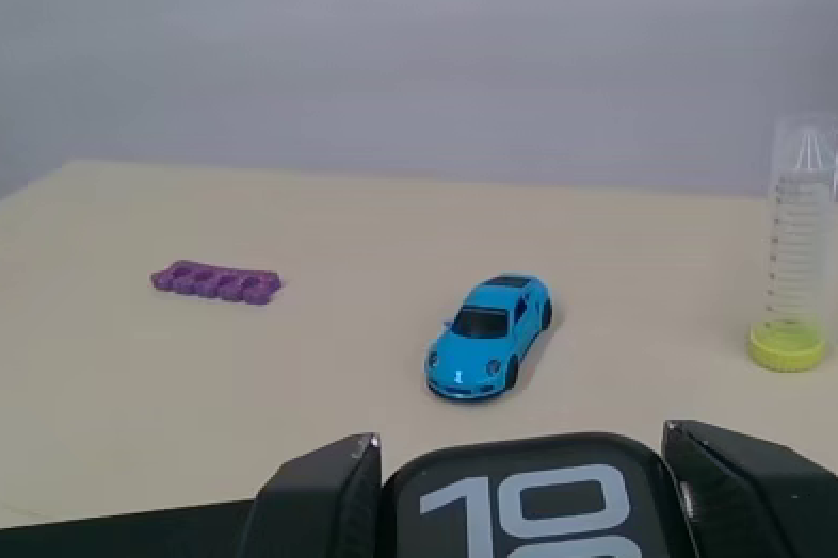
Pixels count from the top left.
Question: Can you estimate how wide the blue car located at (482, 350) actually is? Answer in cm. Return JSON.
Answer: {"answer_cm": 4.2}

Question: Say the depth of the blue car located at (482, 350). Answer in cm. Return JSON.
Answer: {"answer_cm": 42.2}

